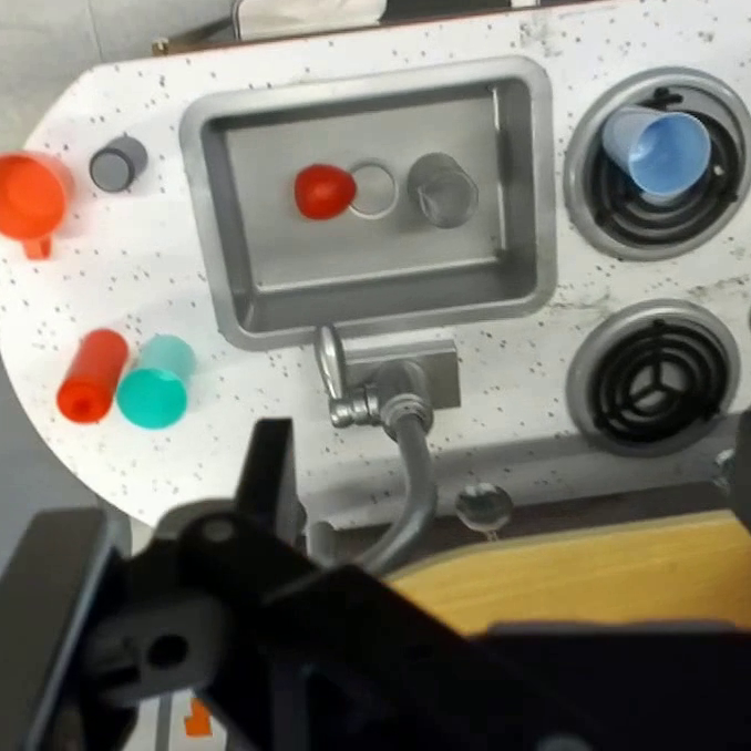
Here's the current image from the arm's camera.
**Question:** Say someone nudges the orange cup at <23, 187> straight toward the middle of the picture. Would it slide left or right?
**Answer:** right

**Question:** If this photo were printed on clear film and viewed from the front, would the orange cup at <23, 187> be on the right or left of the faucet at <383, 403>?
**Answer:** left

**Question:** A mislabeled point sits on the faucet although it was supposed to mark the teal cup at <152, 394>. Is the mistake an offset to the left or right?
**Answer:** right

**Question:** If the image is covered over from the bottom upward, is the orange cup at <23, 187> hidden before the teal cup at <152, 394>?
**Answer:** no

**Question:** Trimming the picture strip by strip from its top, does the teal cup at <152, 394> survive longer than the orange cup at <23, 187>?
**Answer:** yes

